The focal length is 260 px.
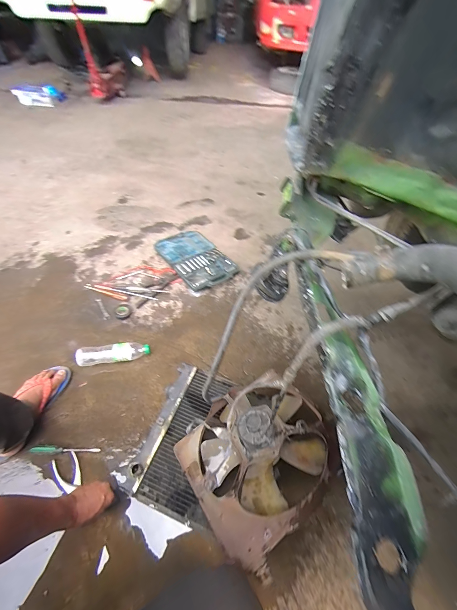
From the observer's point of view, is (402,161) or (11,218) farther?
(11,218)

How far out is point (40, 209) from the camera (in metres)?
1.36

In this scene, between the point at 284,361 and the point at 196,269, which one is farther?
the point at 196,269

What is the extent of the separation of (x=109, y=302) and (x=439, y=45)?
102.8 centimetres

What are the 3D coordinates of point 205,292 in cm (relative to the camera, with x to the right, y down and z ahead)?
(-9.2, -5.2, 105.9)

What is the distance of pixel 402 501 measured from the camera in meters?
0.22

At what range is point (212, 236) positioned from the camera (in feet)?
4.33

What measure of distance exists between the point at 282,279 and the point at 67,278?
0.98m

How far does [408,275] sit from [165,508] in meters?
0.68

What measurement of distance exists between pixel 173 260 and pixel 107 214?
0.52 meters

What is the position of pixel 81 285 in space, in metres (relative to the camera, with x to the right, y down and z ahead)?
(-0.586, -0.079, 1.048)

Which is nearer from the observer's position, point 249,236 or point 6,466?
point 6,466

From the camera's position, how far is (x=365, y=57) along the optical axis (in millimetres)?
245

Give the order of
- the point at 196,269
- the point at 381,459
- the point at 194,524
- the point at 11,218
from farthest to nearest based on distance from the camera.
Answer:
the point at 11,218 → the point at 196,269 → the point at 194,524 → the point at 381,459

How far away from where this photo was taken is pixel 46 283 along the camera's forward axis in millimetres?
1039

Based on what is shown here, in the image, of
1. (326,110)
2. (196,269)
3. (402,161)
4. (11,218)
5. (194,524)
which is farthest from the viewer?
(11,218)

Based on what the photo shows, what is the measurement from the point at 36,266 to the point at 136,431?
84.7 centimetres

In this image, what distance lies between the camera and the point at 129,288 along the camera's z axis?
1032mm

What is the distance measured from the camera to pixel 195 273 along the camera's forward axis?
1.08 meters

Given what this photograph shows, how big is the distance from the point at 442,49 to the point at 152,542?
1.57m

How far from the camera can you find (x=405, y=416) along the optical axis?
77.5 centimetres

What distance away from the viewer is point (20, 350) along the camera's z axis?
85.6 cm

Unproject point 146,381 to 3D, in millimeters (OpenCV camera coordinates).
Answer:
(-259, 239, 828)
